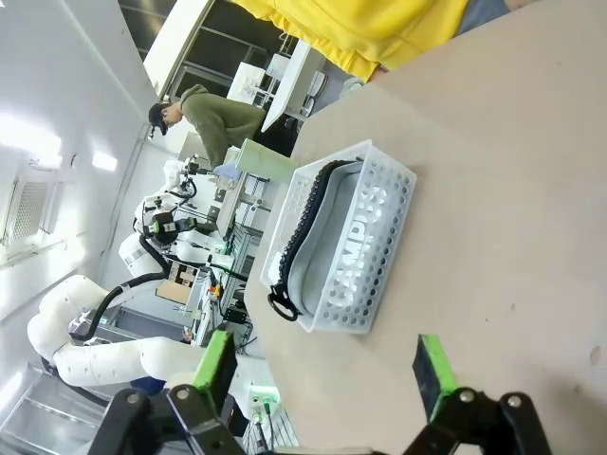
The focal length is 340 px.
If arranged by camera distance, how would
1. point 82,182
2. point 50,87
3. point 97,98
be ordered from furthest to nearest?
point 82,182, point 97,98, point 50,87

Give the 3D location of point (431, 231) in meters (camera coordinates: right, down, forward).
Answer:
(0.128, -0.003, 0.330)

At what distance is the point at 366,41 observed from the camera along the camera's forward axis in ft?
1.759

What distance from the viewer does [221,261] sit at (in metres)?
2.297

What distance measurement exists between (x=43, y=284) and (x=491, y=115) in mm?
3920

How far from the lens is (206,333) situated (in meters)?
2.196

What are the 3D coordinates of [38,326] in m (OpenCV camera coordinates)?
(-0.700, 0.242, 0.687)

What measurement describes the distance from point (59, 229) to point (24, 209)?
973 mm

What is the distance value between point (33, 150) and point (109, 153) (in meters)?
1.922

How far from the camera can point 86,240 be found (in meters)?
3.947

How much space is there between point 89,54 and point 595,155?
10.863 feet

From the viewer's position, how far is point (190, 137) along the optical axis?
5.098 metres

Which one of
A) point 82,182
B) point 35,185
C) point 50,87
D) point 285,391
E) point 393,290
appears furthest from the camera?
point 82,182

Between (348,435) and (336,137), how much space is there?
22.08 inches

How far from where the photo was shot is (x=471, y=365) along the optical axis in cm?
22.6

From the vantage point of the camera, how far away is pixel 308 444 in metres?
0.400

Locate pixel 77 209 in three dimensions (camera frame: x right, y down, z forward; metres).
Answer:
(-2.621, -0.284, 3.355)

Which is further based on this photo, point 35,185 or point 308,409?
point 35,185

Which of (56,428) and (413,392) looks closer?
(413,392)

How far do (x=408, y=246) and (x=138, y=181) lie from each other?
5503 millimetres

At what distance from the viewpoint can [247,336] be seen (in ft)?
8.110

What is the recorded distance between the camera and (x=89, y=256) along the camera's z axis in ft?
13.738

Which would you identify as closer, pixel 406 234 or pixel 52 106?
pixel 406 234
